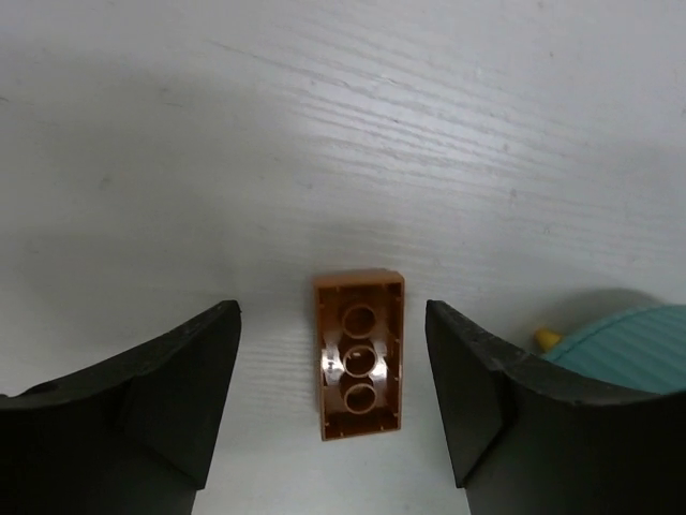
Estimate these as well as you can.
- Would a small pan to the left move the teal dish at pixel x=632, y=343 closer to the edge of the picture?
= yes
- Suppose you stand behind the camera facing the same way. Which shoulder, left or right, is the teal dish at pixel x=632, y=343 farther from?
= left
